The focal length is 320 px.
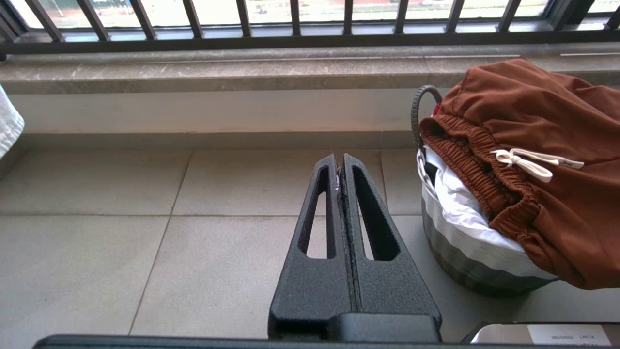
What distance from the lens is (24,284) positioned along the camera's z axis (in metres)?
0.780

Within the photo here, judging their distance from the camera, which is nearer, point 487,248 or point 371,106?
point 487,248

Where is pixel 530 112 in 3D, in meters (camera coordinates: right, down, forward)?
(0.326, -0.100, 0.472)

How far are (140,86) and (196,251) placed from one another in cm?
45.1

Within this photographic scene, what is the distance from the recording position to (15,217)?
2.927ft

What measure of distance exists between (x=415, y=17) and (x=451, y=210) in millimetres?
568

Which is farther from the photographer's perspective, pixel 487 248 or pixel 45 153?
pixel 45 153

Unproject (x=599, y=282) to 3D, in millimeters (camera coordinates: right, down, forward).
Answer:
(365, 132, 401)

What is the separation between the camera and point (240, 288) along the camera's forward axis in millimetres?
752

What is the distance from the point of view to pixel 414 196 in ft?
2.931

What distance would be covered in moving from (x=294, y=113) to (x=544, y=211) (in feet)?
2.064

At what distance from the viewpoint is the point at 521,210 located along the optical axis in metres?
0.411

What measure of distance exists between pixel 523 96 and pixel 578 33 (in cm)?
46.8

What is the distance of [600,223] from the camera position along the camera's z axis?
16.44 inches

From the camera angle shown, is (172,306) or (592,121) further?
(172,306)

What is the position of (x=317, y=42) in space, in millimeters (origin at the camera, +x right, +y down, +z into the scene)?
(10, -340, 788)

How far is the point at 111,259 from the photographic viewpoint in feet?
2.655

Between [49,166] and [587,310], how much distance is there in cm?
150.7

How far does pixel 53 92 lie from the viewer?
830mm

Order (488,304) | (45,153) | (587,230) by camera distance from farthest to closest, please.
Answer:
1. (45,153)
2. (488,304)
3. (587,230)

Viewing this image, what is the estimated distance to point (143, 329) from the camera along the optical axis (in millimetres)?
707

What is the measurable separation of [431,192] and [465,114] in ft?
0.445

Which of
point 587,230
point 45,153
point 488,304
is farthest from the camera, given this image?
point 45,153
